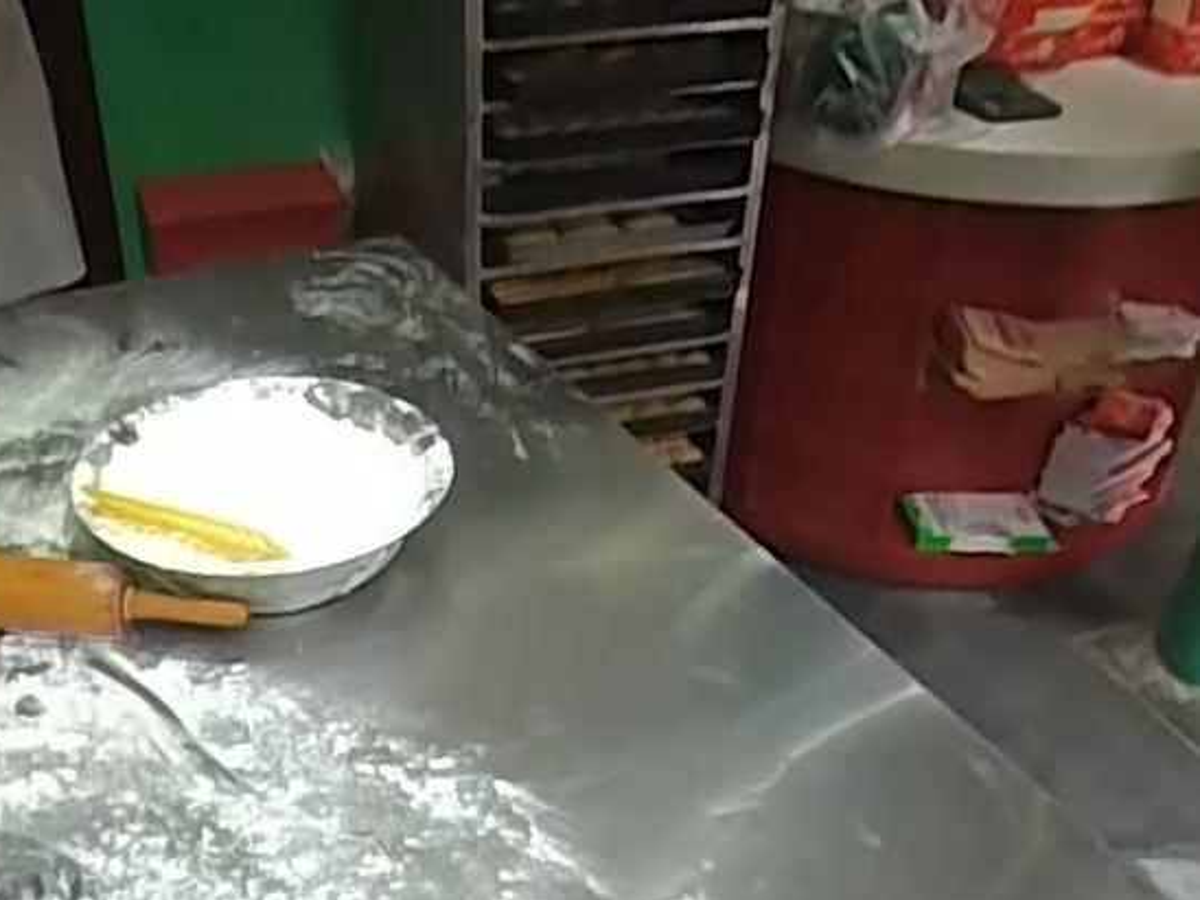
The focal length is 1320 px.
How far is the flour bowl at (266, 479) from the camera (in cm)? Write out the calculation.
Edges: (69, 486), (453, 486)
Physical span ~ 30.5 cm
Apparent span = 453 - 69 = 384 px
Depth = focal length * physical span / apparent span = 1320 * 30.5 / 384 = 104.8 cm
